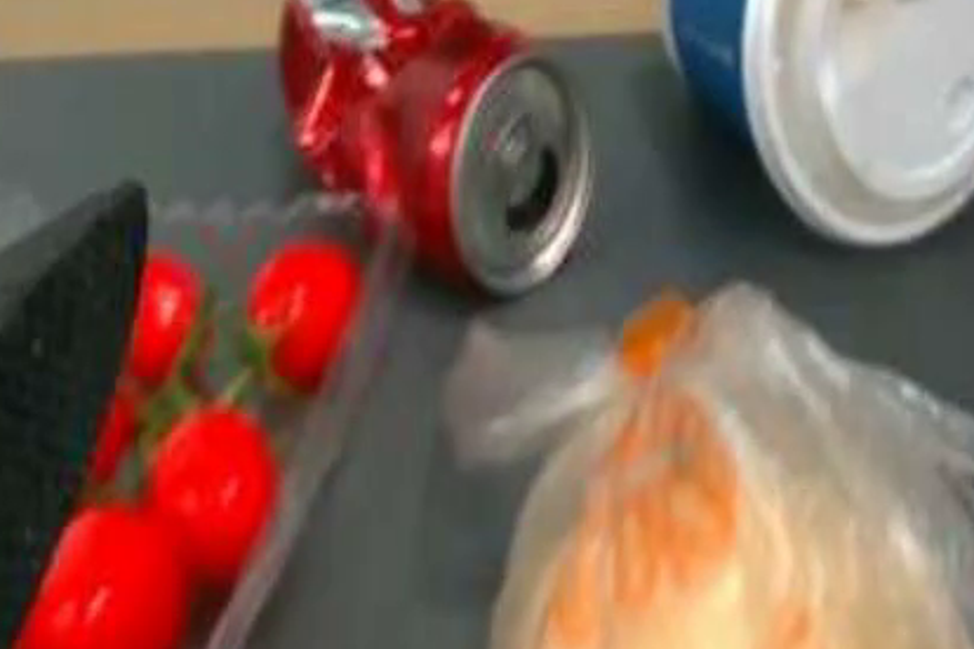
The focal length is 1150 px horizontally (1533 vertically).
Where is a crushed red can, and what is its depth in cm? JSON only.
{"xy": [429, 106], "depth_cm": 32.3}
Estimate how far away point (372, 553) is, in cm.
25.9
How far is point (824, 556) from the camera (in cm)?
16.7
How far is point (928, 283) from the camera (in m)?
0.324
